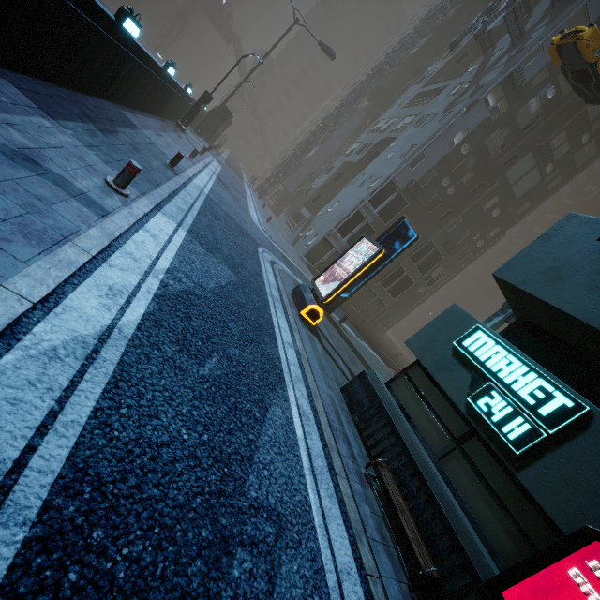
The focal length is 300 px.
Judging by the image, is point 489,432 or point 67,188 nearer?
point 67,188

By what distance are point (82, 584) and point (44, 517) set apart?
0.43 metres

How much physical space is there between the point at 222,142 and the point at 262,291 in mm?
36614

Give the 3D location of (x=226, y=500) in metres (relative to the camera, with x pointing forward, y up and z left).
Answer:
(2.80, -1.87, 0.69)

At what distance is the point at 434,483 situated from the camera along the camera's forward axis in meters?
5.04

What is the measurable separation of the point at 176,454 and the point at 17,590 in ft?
4.16

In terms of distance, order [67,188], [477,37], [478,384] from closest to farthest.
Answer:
[67,188] < [478,384] < [477,37]

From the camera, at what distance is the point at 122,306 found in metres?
3.54

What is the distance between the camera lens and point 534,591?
3627mm

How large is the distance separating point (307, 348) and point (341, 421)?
7.26ft

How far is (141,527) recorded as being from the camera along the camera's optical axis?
2.10 m

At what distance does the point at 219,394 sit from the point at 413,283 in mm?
24152

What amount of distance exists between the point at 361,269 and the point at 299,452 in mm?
6243

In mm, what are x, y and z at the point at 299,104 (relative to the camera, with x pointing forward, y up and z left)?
(76250, 49682, 119)

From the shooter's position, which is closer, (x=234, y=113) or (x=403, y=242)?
(x=403, y=242)

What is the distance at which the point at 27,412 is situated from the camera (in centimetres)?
205

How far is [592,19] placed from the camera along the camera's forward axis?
18594 millimetres

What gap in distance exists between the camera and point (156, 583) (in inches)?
76.6

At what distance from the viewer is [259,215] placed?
21.5 meters

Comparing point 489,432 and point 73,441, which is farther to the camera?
point 489,432

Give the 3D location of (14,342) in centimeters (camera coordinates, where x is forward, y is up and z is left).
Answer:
(233, -33, 222)

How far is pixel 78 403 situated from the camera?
7.72ft

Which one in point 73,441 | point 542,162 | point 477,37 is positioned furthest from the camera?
point 542,162
